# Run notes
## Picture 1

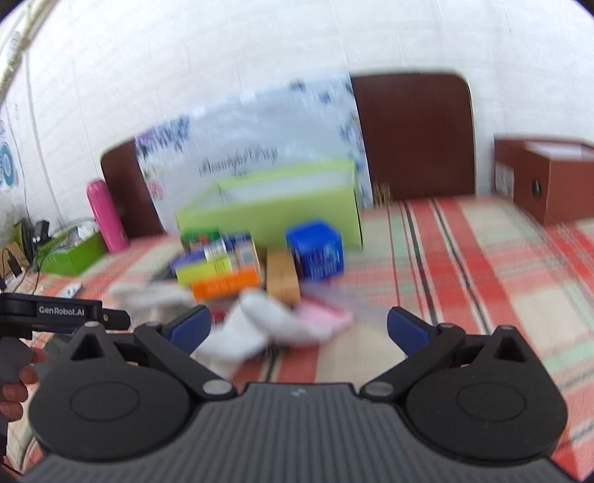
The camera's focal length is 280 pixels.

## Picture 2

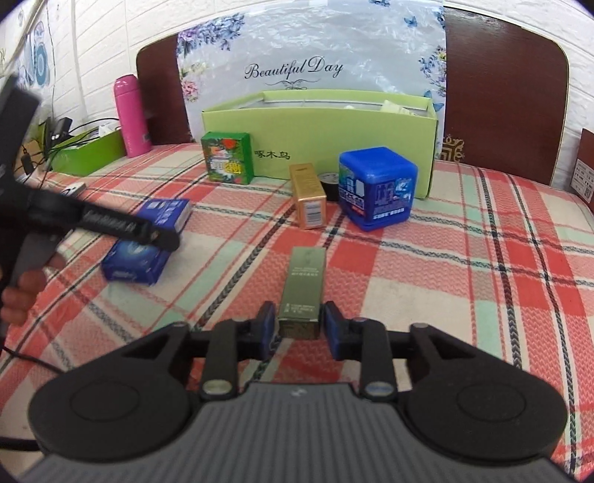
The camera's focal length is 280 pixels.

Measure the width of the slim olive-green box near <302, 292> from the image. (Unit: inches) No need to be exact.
1 inch.

